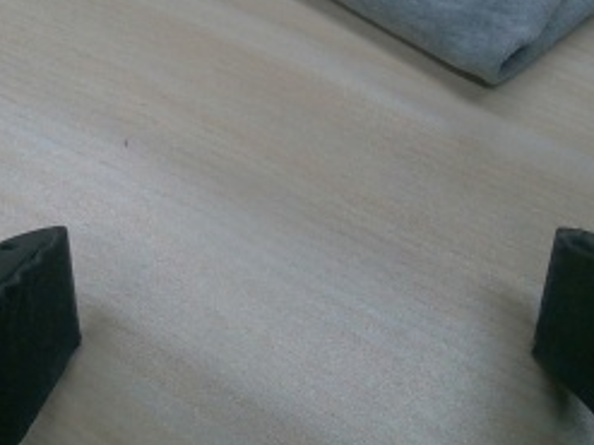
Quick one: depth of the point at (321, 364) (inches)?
4.1 inches
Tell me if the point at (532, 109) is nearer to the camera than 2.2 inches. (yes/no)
no
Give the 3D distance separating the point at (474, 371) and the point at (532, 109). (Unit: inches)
2.7 inches
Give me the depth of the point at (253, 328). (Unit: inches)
4.1 inches
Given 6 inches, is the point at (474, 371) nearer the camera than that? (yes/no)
yes
